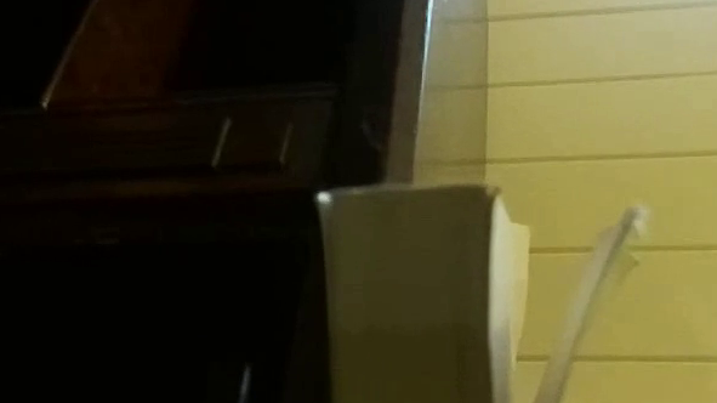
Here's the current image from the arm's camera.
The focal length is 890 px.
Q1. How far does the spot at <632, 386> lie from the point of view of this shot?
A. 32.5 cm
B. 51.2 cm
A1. B

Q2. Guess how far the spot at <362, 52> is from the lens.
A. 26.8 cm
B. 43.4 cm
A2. A

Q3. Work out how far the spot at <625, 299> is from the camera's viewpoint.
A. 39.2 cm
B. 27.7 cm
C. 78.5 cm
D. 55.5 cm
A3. D

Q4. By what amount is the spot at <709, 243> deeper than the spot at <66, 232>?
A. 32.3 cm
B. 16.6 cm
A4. A

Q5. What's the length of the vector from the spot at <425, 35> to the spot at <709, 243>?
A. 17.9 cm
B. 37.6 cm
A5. B

